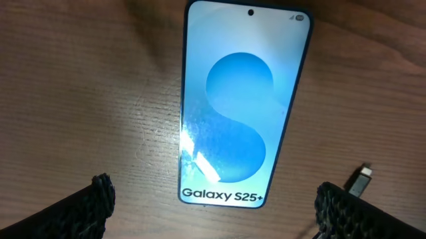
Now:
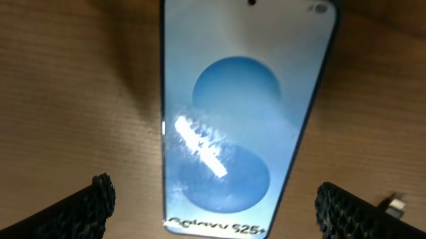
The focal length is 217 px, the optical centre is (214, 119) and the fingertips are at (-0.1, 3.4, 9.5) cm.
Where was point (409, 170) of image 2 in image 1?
[373, 143]
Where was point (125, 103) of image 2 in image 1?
[151, 91]
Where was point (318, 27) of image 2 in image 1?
[297, 31]
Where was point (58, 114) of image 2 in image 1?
[95, 100]
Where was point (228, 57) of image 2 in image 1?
[234, 53]
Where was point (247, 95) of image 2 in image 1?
[248, 82]
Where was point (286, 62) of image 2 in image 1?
[276, 56]
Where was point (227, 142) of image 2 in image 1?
[232, 120]
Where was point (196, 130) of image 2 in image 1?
[207, 111]
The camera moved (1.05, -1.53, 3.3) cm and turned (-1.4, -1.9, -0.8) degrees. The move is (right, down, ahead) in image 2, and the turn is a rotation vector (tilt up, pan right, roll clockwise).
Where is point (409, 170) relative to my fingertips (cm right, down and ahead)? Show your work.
In image 1: (373, 143)
Lens distortion: small
With the camera's turn undone = (373, 143) rotated by (1.4, 1.9, 0.8) degrees = (384, 141)
Shift in y = 141 - 170 = -29 px
Pixels from centre = 141 - 119 = 22 px
Depth = (focal length × move down - pixels from centre × move ahead) / shift = (217 × (-1.53) - 22 × 3.3) / (-29) = (-332.01 - 72.6) / (-29) = -404.61 / (-29) = 14.0 cm
Right of the camera ≈ 12.7 cm
Down from the camera ≈ 3.4 cm
From the fingertips = (right, down, depth) - fingertips = (12.7, 3.4, 14.0) - (-0.1, 3.4, 9.5) = (12.8, 0.0, 4.5) cm
Is that point where the fingertips would close? no
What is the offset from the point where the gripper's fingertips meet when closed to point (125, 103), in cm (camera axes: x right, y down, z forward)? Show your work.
In image 1: (151, 91)
Lens distortion: small
With the camera's turn undone = (151, 91) rotated by (1.4, 1.9, 0.8) degrees = (159, 85)
Shift in x = 159 - 125 = 34 px
Pixels from centre = 159 - 214 = -55 px
Depth = (focal length × move right - pixels from centre × move ahead) / shift = (217 × 1.05 - (-55) × 3.3) / 34 = (227.85 - (-181.5)) / 34 = 409.35 / 34 = 12.0 cm
Right of the camera = (x - centre x) × depth / focal length = (125 - 214) × 12.0 / 217 = -4.9 cm
Down from the camera = (y - centre y) × depth / focal length = (103 - 119) × 12.0 / 217 = -0.9 cm
From the fingertips = (right, down, depth) - fingertips = (-4.9, -0.9, 12.0) - (-0.1, 3.4, 9.5) = (-4.8, -4.3, 2.5) cm
Is that point where the fingertips would close? no
